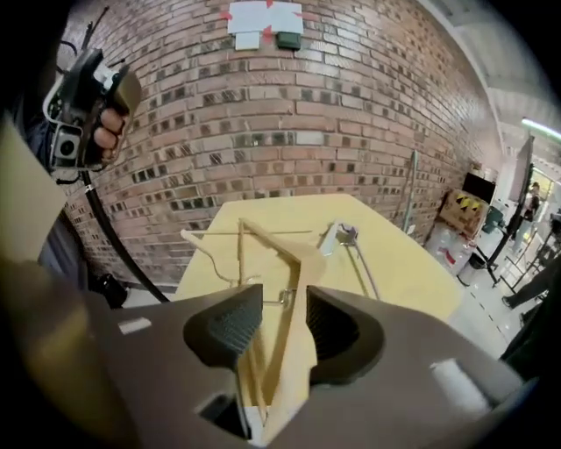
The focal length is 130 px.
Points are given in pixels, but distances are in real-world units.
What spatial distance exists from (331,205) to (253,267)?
39.0cm

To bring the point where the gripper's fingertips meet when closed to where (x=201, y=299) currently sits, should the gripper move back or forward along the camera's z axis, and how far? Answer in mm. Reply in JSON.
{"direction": "back", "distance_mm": 36}

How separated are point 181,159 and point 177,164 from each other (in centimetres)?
2.9

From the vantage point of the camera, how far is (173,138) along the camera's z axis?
1.271ft

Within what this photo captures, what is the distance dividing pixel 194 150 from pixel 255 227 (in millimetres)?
415

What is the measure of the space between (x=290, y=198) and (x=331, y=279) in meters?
0.410

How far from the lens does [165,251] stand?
0.654 meters

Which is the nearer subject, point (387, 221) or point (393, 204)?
point (387, 221)

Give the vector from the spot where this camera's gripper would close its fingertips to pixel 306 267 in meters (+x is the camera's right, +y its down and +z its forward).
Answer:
(0.047, 0.027, 0.116)

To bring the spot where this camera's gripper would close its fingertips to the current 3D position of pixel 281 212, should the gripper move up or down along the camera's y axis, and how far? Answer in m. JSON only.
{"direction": "up", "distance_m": 0.085}

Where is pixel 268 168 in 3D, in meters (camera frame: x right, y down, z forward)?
(-0.059, -0.218, 0.523)

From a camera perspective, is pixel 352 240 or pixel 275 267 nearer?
pixel 275 267

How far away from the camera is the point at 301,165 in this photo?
534 millimetres

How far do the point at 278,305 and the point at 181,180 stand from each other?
60.8 centimetres

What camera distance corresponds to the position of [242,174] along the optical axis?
0.517 meters

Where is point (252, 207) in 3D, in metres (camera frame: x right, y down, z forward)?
(-0.122, -0.057, 0.512)

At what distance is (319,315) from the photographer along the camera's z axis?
85mm

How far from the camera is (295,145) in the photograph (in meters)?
0.487

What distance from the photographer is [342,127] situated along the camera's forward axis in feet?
1.528

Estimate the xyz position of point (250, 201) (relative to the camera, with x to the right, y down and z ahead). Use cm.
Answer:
(-14.3, -9.0, 56.5)

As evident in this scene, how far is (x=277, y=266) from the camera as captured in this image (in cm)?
25.8

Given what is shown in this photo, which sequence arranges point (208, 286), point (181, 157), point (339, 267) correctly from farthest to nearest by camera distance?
point (181, 157), point (339, 267), point (208, 286)

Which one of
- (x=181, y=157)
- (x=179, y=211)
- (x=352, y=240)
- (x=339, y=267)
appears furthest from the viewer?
(x=179, y=211)

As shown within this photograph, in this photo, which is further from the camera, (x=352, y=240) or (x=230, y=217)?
(x=230, y=217)

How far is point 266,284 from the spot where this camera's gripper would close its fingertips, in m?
0.134

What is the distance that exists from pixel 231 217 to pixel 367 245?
1.393 ft

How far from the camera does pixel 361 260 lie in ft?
0.865
